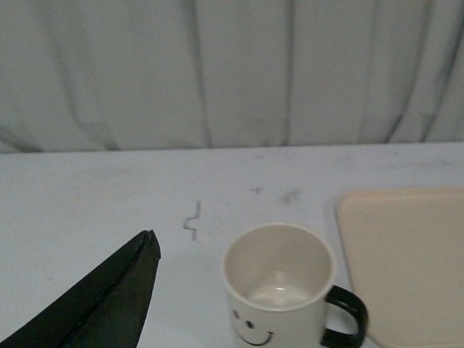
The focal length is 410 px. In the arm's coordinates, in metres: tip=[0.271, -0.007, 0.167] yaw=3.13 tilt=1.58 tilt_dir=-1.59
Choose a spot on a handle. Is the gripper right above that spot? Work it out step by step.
Handle: pixel (341, 341)
Spot straight below the gripper: below the image
Offset right in the image ≈ 0.048 m
Offset up in the image ≈ 0.137 m
Image right, in the arm's axes = (cos(yaw), sin(yaw)) = (cos(3.13), sin(3.13)) = (-1.000, 0.012)
Image up, in the arm's axes = (-sin(yaw), cos(yaw)) = (-0.012, -1.000)
Move = offset right × image right + offset up × image up = 0.048 × (-1.000, 0.012) + 0.137 × (-0.012, -1.000) = (-0.050, -0.136) m
New position = tip + move = (0.271, -0.007) + (-0.050, -0.136) = (0.221, -0.143) m
Distance to move = √((-0.050)² + (-0.136)²) = 0.145 m
Lined up (within 0.02 m)? 0.145 ≥ 0.02, so no
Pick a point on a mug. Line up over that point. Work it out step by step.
Mug: pixel (279, 265)
Spot straight below the gripper: below the image
Offset right in the image ≈ -0.003 m
Offset up in the image ≈ 0.211 m
Image right, in the arm's axes = (cos(yaw), sin(yaw)) = (cos(3.13), sin(3.13)) = (-1.000, 0.012)
Image up, in the arm's axes = (-sin(yaw), cos(yaw)) = (-0.012, -1.000)
Move = offset right × image right + offset up × image up = -0.003 × (-1.000, 0.012) + 0.211 × (-0.012, -1.000) = (0.000, -0.211) m
New position = tip + move = (0.271, -0.007) + (0.000, -0.211) = (0.271, -0.218) m
Distance to move = √(0.000² + (-0.211)²) = 0.211 m
Already lined up (within 0.02 m)? 0.211 ≥ 0.02, so no
